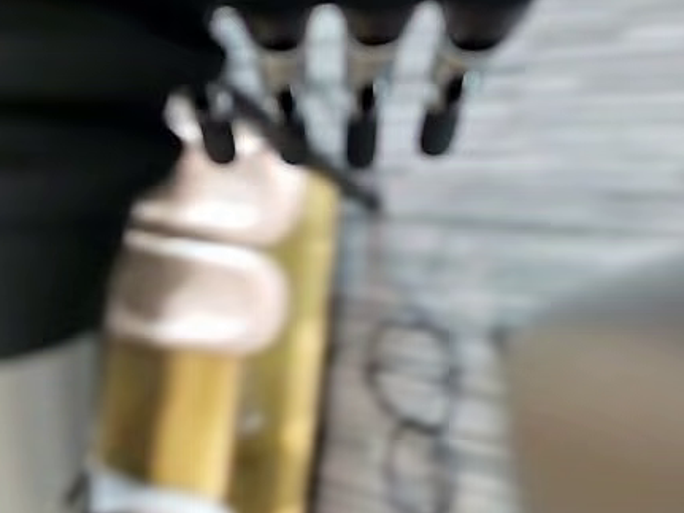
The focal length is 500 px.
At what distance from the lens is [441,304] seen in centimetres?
67.8

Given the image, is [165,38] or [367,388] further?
[367,388]

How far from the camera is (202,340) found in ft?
1.468

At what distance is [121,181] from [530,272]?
0.636 m

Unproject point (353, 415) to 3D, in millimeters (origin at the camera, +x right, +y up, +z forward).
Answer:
(15, -218, 700)

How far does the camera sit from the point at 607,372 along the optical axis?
143mm

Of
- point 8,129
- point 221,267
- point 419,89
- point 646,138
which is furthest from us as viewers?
point 419,89

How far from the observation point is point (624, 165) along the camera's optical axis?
0.627m

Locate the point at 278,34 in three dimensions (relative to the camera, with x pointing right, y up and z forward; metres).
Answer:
(-0.014, 0.049, 0.109)

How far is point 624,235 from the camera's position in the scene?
619 mm

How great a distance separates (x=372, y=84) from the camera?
13.5 centimetres

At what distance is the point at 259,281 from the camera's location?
0.433 m

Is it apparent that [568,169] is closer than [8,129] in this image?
No

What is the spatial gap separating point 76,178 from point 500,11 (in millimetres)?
77

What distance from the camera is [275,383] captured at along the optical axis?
635 millimetres

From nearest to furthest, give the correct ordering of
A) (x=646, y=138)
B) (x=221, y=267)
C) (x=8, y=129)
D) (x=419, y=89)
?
(x=8, y=129)
(x=221, y=267)
(x=646, y=138)
(x=419, y=89)

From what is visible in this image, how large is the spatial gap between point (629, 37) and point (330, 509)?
28.71 inches

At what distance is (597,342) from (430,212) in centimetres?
55.9

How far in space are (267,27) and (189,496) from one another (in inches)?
18.25

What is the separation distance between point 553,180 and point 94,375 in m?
0.645

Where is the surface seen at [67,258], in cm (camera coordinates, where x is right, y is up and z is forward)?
(-4.4, 0.0, 7.9)

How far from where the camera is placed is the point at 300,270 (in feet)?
2.098

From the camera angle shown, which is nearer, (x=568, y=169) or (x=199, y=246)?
(x=199, y=246)
